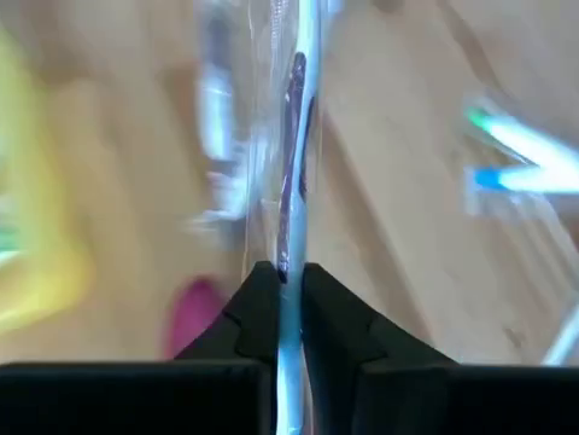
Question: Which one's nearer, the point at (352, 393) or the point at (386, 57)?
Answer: The point at (352, 393)

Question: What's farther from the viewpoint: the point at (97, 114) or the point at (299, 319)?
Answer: The point at (97, 114)

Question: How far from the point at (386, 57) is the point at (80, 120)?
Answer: Approximately 0.194 meters

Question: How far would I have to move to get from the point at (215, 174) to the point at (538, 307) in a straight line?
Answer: Approximately 0.185 meters

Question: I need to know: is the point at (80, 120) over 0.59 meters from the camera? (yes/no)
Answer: No

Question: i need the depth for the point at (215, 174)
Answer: Approximately 0.227 meters

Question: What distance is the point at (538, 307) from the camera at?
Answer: Approximately 0.209 meters

